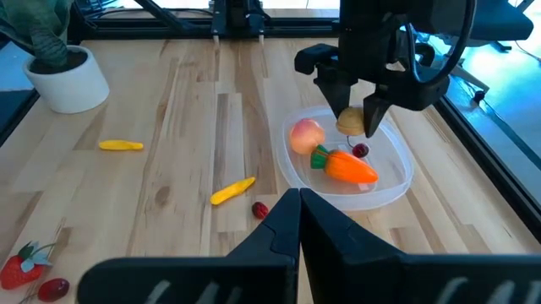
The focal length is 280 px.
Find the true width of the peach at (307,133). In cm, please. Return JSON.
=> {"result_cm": 5.1}
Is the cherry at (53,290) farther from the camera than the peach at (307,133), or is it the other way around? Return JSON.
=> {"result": "peach"}
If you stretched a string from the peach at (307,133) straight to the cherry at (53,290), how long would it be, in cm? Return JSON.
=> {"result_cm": 33.8}
